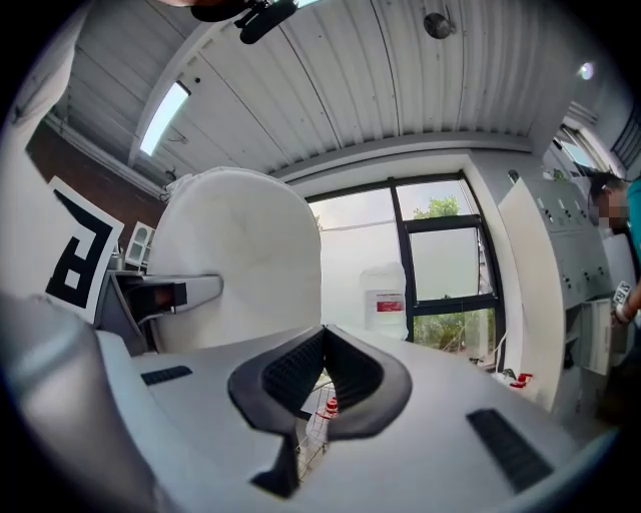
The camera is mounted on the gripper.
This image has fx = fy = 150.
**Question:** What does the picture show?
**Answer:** It shows a wide-angle view from a gripper in a white room with a large window, a rounded white object and a person at the right edge.

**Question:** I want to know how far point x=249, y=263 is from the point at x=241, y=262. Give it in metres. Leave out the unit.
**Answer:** 0.01

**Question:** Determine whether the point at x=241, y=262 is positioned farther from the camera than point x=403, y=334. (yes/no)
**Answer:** No.

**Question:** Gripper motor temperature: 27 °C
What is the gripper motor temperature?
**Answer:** The gripper motor temperature is 27 °C.

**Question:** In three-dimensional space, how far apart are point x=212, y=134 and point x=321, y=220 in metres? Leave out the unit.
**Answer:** 1.81

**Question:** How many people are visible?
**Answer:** Just one.

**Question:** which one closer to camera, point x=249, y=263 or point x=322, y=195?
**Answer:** point x=249, y=263

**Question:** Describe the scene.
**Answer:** A fisheye view shows a white room with a ribbed ceiling, a lit light fixture and a black-framed window with greenery outside. A large rounded white object stands left of the window, near a panel with a bold black-and-white pattern. Grey-white lockers or cabinets are on the right, where a person in teal is partly visible at the edge.

